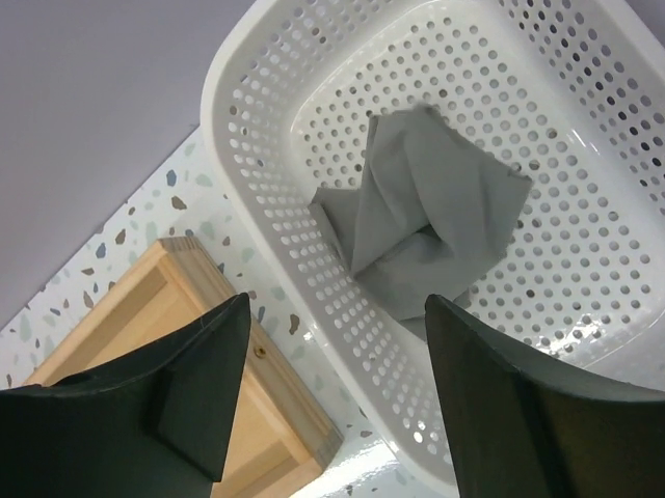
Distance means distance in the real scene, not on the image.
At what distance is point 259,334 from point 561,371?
0.314 m

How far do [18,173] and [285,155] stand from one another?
0.673 feet

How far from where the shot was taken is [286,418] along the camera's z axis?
32.2 cm

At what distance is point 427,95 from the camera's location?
0.314m

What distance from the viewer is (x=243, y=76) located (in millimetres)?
288

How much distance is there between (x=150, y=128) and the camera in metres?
0.354

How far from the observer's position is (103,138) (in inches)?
13.07

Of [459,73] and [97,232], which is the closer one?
[459,73]

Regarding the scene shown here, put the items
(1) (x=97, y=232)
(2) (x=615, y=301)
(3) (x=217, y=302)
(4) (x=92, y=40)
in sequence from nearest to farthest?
(4) (x=92, y=40), (2) (x=615, y=301), (3) (x=217, y=302), (1) (x=97, y=232)

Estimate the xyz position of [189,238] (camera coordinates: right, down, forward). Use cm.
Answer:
(-14.2, -1.6, 38.4)

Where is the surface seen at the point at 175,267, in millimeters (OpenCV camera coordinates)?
(-139, 10, 342)

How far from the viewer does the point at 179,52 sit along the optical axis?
304 millimetres

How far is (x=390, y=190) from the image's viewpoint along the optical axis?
1.028ft

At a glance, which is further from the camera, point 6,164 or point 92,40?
point 6,164

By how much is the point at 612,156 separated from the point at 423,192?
5.05 inches

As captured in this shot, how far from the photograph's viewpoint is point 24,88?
25.5cm

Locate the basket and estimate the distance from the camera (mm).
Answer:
[250, 63], 287 mm

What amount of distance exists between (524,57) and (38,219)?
0.430 metres
